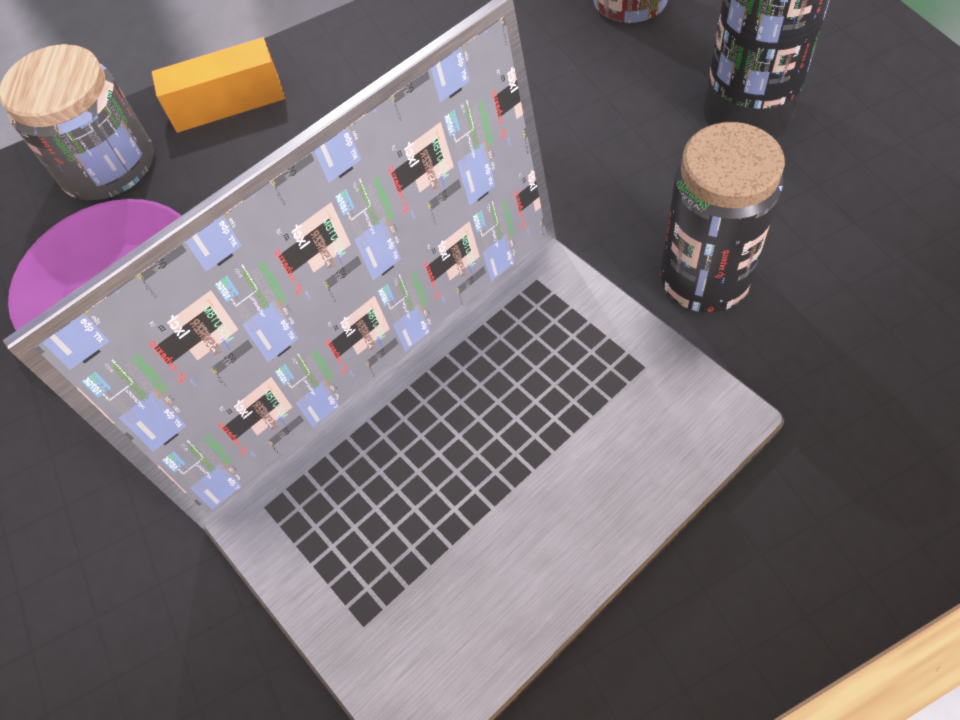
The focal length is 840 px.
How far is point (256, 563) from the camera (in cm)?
56.2
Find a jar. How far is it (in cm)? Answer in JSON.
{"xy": [720, 215], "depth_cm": 53.7}
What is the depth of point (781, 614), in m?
0.53
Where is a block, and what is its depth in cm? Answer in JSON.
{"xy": [218, 85], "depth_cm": 76.1}
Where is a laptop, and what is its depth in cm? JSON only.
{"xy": [405, 391], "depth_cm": 61.5}
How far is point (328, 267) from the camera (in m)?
0.53
